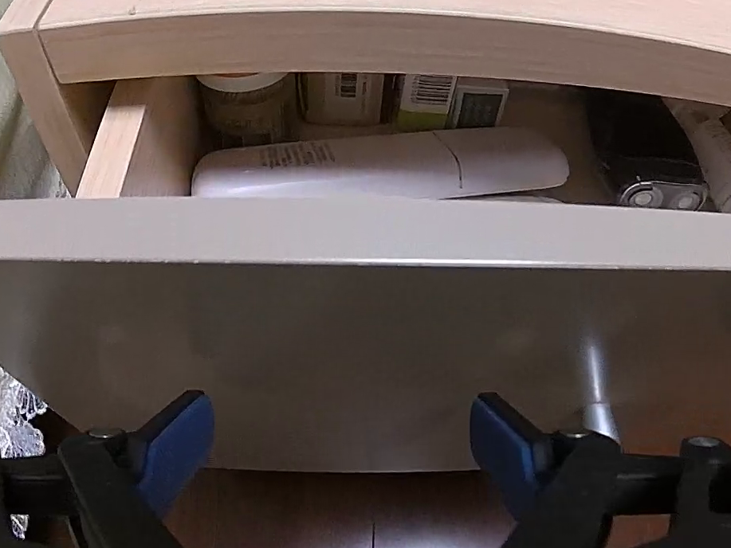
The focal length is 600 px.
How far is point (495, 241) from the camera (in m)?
0.107
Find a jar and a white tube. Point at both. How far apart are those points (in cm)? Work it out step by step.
Jar: at (242, 103), depth ≈ 24.6 cm
White tube: at (728, 164), depth ≈ 25.9 cm
Offset across the image ≈ 24.0 cm
Depth offset = 25.9 - 24.6 = 1.3 cm
Total distance = √(offset across the image² + depth offset²) = √(24.0² + 1.3²) = 24.0 cm
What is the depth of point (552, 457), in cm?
9.9
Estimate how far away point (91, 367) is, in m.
0.151
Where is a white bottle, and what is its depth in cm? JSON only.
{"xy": [383, 170], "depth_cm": 23.7}
